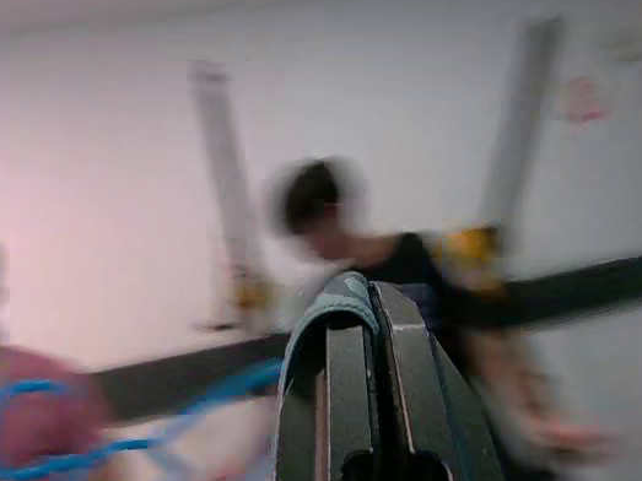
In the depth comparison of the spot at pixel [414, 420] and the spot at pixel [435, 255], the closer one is the spot at pixel [414, 420].
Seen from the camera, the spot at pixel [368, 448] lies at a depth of 0.065 m.
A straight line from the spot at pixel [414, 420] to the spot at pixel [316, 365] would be 0.020 m long.
